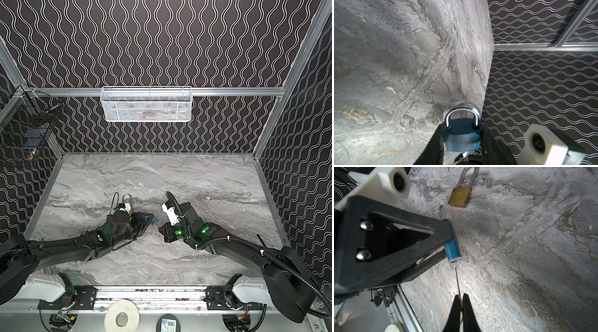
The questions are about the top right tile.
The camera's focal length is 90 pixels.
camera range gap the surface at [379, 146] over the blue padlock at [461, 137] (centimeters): 5
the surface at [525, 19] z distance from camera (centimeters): 52
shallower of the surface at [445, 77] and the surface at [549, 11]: surface at [445, 77]
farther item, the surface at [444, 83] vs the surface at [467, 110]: surface at [444, 83]
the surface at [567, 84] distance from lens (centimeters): 53
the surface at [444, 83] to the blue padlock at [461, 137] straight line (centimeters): 16
